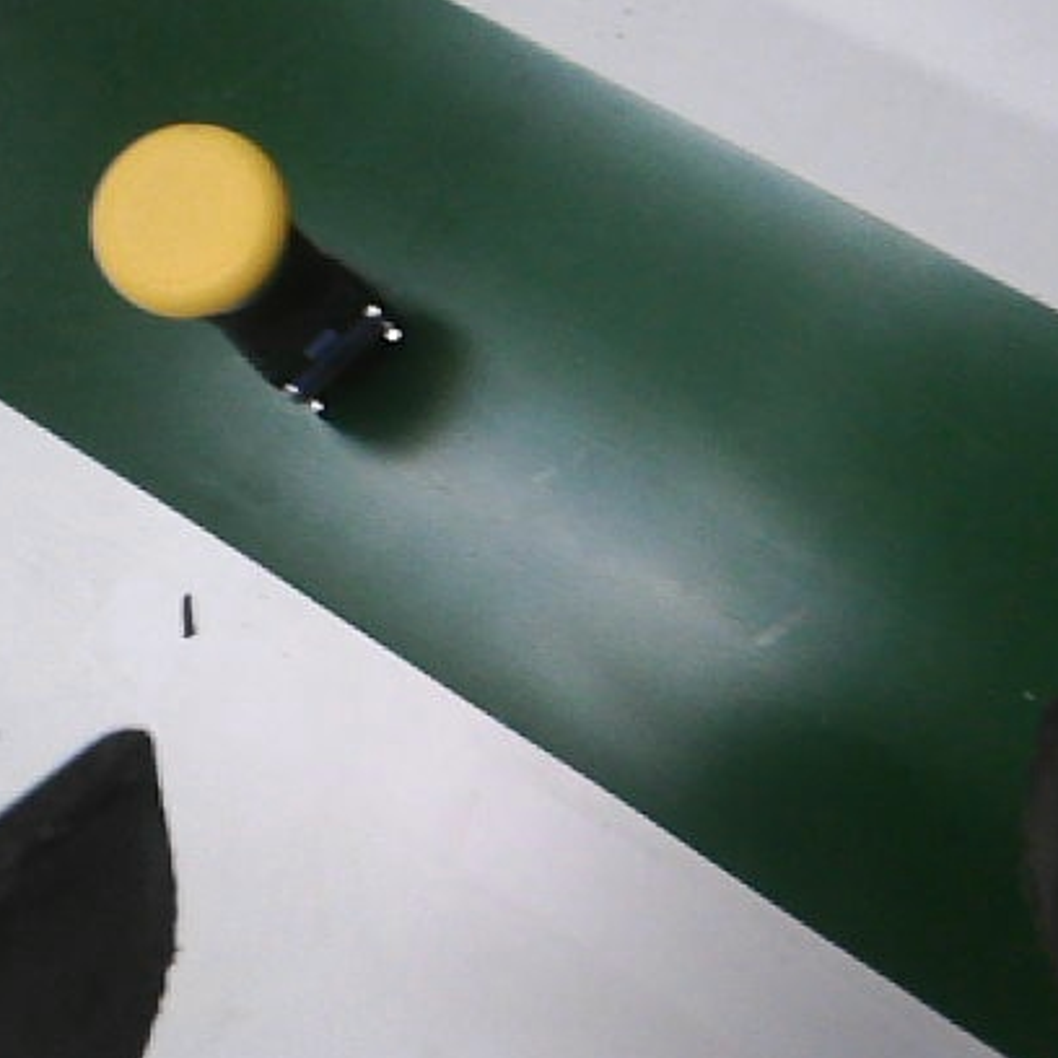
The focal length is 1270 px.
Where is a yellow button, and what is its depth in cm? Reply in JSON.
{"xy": [193, 198], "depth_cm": 21.1}
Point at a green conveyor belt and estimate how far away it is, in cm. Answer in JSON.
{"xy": [753, 501], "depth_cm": 29.4}
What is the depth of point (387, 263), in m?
0.32
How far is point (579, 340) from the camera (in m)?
0.31
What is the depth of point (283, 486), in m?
0.31
